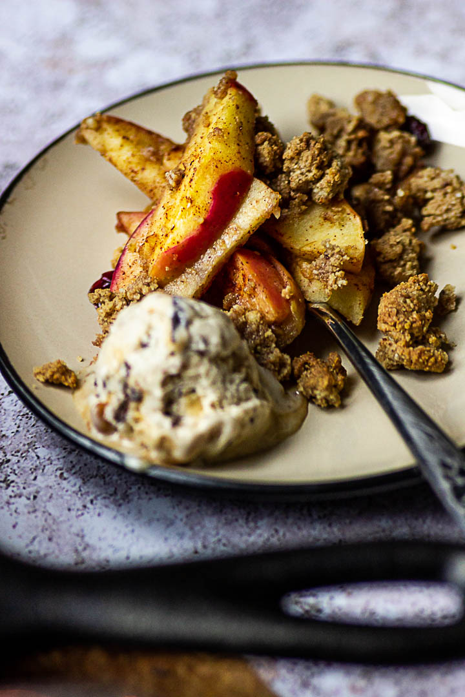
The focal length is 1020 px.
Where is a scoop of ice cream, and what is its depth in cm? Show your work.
Pixel: (184, 388)
Edge pixels: (98, 358), (299, 425)
Apparent size = sqrt((299 - 98)^2 + (425 - 358)^2) = 212 px
Real size: about 6.4 cm
Distance from the camera = focal length * real size / apparent size = 1020 * 6.4 / 212 = 30.8 cm
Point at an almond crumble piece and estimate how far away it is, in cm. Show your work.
Pixel: (411, 328)
Edge pixels: (409, 279), (414, 369)
Apparent size = sqrt((414 - 409)^2 + (369 - 279)^2) = 90 px
Real size: about 3.0 cm
Distance from the camera = focal length * real size / apparent size = 1020 * 3.0 / 90 = 34.0 cm
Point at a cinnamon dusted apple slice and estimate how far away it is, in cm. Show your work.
Pixel: (204, 182)
Edge pixels: (163, 286), (244, 88)
Apparent size = sqrt((244 - 163)^2 + (286 - 88)^2) = 214 px
Real size: about 7.3 cm
Distance from the camera = focal length * real size / apparent size = 1020 * 7.3 / 214 = 34.8 cm
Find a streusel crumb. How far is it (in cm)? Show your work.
Pixel: (320, 377)
Edge pixels: (299, 356), (340, 405)
Apparent size = sqrt((340 - 299)^2 + (405 - 356)^2) = 64 px
Real size: about 2.1 cm
Distance from the camera = focal length * real size / apparent size = 1020 * 2.1 / 64 = 33.5 cm
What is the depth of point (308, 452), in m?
0.315
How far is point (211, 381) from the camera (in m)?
0.309
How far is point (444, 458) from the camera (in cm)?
29.3
